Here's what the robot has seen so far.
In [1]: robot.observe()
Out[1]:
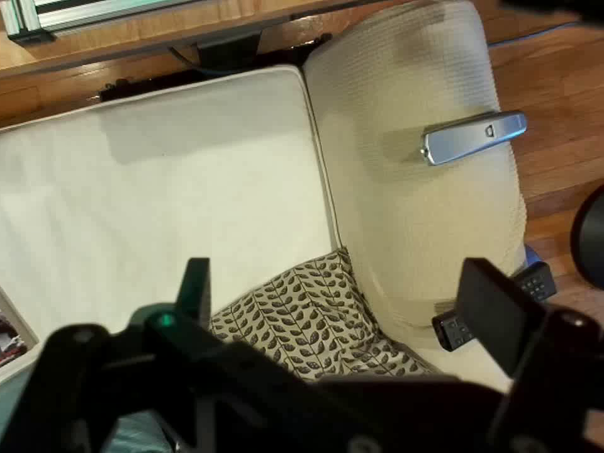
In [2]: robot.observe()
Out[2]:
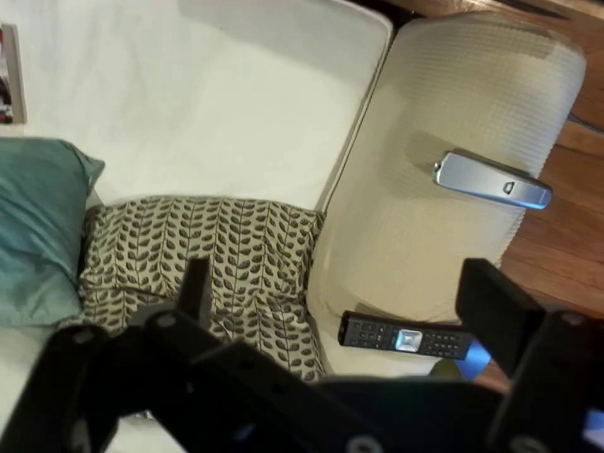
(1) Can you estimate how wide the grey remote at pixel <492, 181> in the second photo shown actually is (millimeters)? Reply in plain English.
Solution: 47 mm, roughly.
